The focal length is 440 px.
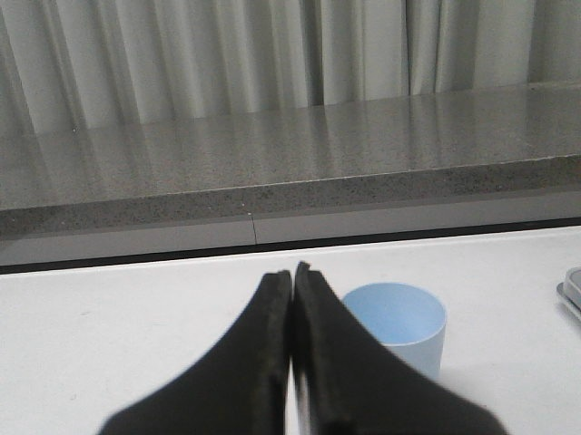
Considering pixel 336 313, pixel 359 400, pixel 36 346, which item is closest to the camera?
pixel 359 400

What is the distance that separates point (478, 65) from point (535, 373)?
3.209 feet

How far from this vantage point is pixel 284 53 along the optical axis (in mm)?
1135

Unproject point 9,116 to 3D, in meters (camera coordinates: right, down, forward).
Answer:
(-0.744, -0.214, 1.186)

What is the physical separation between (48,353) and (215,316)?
0.165m

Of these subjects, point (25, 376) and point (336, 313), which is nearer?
point (336, 313)

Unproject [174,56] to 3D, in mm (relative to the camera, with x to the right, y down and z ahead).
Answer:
(-293, -355, 1127)

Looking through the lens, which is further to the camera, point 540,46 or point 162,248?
point 540,46

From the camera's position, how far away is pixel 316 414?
7.0cm

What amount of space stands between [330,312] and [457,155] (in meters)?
0.545

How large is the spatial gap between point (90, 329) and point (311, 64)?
862 mm

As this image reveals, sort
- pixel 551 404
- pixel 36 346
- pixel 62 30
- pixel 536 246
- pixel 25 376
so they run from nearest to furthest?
pixel 551 404
pixel 25 376
pixel 36 346
pixel 536 246
pixel 62 30

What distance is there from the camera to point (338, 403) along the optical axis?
6.3cm

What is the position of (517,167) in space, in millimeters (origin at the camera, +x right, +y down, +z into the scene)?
(275, -37, 545)

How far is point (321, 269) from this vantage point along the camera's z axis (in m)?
0.541

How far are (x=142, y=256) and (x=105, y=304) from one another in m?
0.113

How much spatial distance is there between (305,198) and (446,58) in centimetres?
73.6

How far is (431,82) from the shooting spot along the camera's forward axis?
113.5 cm

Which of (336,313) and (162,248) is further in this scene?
(162,248)

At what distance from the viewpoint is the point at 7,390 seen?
401mm

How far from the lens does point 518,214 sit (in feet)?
1.902

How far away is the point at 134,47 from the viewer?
110.9 centimetres

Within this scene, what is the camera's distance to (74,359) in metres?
0.432
